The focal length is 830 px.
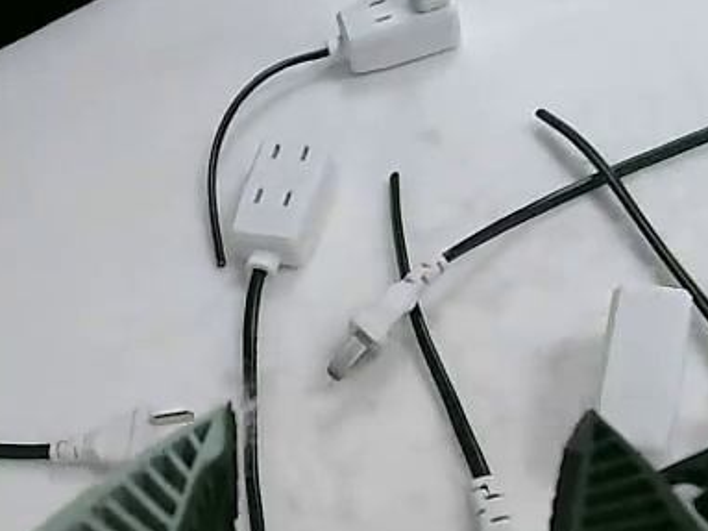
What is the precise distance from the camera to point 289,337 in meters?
0.299

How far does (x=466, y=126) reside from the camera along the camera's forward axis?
343 mm

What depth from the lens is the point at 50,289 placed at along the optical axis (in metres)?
0.338

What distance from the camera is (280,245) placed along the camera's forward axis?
0.305 m

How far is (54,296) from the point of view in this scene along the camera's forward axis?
0.335 m

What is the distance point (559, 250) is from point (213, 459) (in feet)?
0.687

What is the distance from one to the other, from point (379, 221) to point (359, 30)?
0.095 metres

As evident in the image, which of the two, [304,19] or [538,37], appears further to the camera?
[304,19]

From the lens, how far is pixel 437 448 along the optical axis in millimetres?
264

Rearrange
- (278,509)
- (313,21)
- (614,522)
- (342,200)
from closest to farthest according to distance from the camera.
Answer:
(614,522), (278,509), (342,200), (313,21)

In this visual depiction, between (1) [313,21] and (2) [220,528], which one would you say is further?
(1) [313,21]

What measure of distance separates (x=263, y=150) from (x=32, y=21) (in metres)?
0.418

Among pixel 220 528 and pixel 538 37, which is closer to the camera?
pixel 220 528

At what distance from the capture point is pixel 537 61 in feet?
1.169

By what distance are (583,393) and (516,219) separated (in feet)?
0.230

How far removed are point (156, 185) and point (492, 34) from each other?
16.1cm

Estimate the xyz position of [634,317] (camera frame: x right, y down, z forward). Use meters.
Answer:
(0.081, 0.015, 0.251)

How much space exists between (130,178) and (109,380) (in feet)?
0.339

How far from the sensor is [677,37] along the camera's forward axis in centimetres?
34.8

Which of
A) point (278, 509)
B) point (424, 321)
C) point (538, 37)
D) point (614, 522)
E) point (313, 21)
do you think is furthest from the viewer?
point (313, 21)

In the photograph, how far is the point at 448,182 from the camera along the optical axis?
32.7 cm

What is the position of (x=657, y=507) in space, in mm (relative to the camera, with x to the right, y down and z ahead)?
(36, 29, 104)

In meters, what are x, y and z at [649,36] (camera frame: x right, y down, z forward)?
(0.119, -0.093, 0.352)
